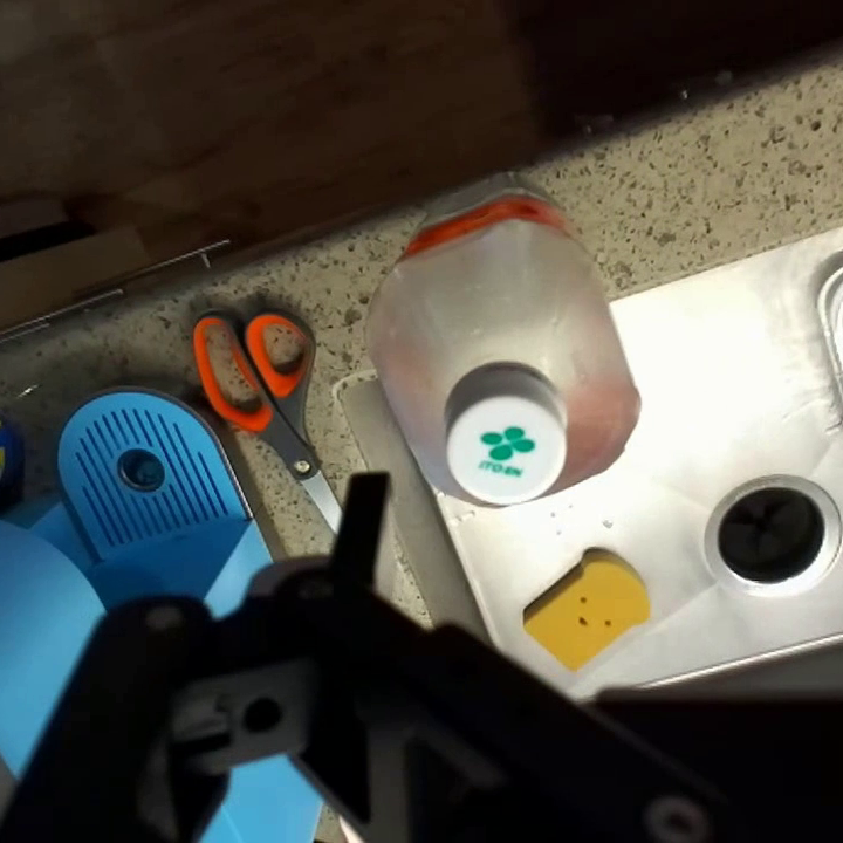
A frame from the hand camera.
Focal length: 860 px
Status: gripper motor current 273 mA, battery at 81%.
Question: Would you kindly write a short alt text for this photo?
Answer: A robot gripper's view of a kitchen counter and metal sink with various household items.

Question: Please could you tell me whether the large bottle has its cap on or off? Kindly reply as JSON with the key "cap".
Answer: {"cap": "on"}

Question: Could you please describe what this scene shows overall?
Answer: This is a view down onto a speckled countertop beside a stainless steel sink, with dark gripper parts in the foreground. A large clear bottle stands at the sink's edge, and a yellow sponge with a little face lies in the sink near the drain. To the left are orange and grey scissors and some blue plastic items.

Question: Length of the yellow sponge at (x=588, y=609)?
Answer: roughly 10.3 centimetres

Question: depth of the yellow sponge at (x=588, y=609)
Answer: roughly 72.6 centimetres

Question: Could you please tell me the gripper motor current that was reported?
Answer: The reported gripper motor current is 273 mA.

